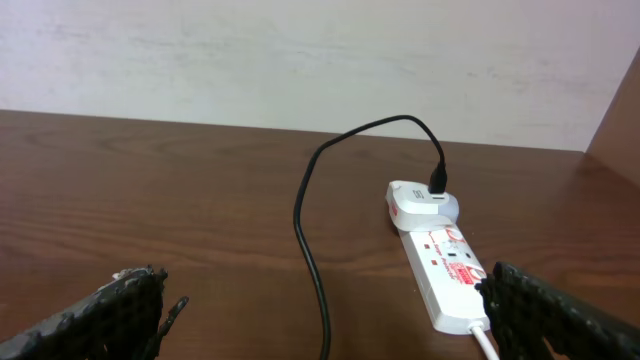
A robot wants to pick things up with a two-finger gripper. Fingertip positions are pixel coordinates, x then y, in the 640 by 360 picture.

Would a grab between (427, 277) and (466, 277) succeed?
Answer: No

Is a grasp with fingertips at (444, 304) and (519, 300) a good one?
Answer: No

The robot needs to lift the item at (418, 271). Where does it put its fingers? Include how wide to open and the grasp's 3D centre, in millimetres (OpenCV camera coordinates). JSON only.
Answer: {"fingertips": [[410, 279], [482, 275]], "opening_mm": 77, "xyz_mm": [129, 98, 321]}

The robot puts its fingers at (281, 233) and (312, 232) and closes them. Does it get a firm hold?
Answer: Yes

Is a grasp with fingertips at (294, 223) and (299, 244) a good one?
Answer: No

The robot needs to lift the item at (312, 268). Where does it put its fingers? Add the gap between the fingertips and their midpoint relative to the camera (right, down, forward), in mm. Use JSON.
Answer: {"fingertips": [[287, 213], [312, 214]], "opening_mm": 30, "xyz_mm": [-20, 42, 380]}

